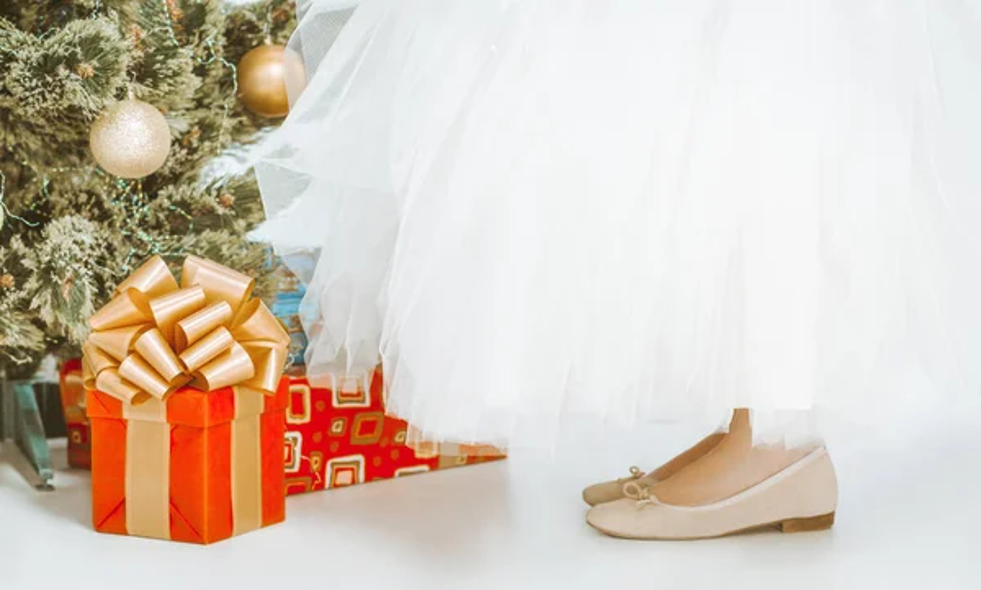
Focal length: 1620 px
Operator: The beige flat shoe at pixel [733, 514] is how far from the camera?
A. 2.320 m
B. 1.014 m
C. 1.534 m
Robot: C. 1.534 m
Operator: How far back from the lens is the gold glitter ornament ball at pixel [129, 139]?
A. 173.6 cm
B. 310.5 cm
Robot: A. 173.6 cm
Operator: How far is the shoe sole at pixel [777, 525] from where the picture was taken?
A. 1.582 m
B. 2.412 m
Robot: A. 1.582 m
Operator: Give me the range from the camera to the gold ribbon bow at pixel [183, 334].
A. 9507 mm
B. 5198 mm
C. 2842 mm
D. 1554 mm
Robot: D. 1554 mm
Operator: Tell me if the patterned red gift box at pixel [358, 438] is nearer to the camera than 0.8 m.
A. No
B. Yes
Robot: A. No
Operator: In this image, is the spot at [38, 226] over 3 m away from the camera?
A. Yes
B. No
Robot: B. No
